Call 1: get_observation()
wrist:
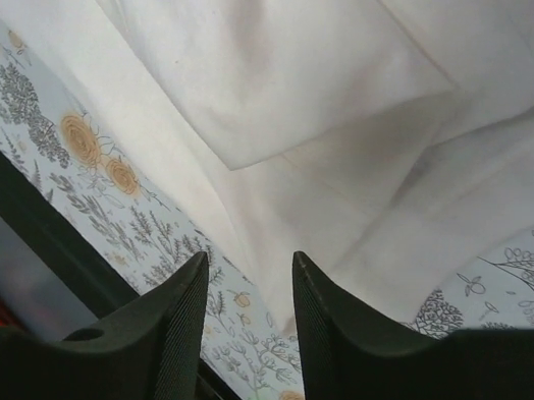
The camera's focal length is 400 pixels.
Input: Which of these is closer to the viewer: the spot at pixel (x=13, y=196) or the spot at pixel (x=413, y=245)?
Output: spot at pixel (x=413, y=245)
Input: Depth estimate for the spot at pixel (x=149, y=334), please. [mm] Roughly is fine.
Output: 72
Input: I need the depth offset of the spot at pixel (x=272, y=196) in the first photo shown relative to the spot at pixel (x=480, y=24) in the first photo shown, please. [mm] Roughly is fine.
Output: 73
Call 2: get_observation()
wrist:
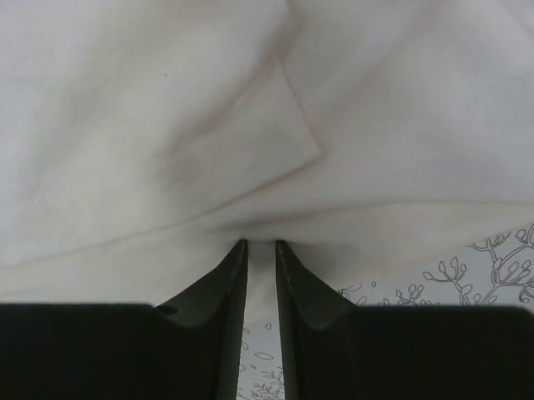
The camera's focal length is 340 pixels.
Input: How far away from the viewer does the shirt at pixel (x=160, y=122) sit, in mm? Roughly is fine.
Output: 122
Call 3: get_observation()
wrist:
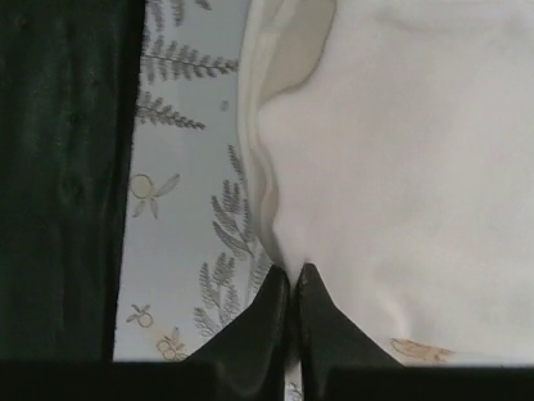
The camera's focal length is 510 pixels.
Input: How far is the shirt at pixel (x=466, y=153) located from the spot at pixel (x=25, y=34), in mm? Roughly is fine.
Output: 149
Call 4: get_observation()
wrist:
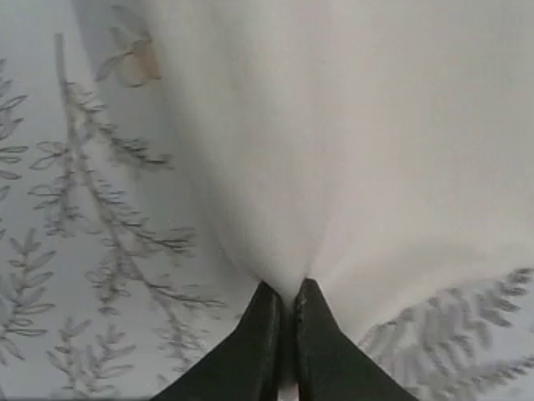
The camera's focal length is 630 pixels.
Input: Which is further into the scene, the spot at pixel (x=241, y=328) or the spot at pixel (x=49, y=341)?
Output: spot at pixel (x=49, y=341)
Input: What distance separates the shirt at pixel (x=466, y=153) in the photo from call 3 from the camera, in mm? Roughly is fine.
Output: 163
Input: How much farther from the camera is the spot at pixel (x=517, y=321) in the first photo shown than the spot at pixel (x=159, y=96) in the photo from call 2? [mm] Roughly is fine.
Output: 54
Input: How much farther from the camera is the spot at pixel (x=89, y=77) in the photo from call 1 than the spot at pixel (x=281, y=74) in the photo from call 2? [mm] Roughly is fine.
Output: 90
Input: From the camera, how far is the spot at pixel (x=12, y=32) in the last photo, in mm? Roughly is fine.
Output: 157
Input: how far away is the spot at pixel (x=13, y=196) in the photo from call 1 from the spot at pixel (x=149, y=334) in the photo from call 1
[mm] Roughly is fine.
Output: 405
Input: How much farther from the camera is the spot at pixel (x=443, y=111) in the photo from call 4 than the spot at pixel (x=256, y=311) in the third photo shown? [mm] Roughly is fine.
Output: 71
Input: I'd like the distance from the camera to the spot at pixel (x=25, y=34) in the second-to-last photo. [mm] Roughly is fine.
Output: 167
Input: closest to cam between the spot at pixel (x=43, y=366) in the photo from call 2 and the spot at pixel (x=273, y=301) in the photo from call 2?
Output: spot at pixel (x=43, y=366) in the photo from call 2
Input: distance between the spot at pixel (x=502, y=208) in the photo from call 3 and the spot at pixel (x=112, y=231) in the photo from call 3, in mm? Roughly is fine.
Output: 137
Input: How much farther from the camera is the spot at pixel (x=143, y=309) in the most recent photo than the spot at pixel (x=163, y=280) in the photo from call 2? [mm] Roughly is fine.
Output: 26
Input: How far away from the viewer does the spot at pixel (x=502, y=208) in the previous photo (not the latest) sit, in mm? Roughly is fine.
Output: 167
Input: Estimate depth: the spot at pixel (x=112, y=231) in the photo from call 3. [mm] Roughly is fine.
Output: 184
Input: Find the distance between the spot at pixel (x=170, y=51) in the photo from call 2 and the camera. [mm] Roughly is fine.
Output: 114
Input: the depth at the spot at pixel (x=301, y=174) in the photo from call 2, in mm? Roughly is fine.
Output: 129
